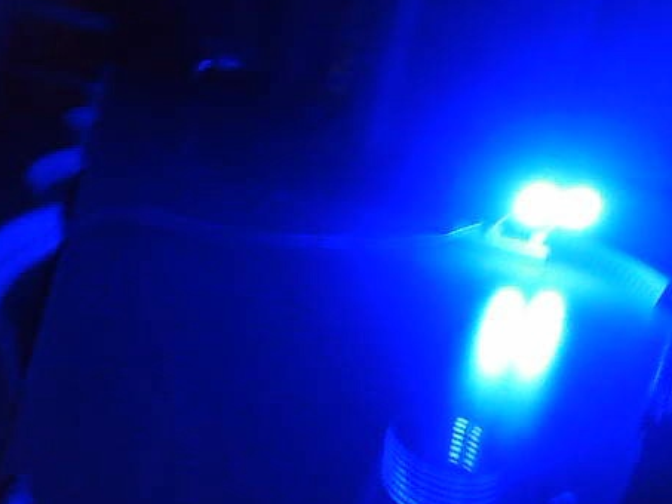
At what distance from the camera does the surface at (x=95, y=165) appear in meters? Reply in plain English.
I'd say 1.68 m.
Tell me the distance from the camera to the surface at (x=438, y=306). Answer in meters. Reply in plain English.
Roughly 1.24 m from the viewpoint.
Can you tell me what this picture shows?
It is a dark, blurry scene washed in deep blue, with very bright glowing spots on the right and a ridged, rounded shape below them.
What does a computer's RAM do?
It temporarily holds the data and programs the computer is using.
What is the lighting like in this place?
It is dim and tinted strongly blue.
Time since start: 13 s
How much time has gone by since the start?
13 seconds have gone by since the start.
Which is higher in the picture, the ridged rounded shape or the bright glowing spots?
The bright glowing spots
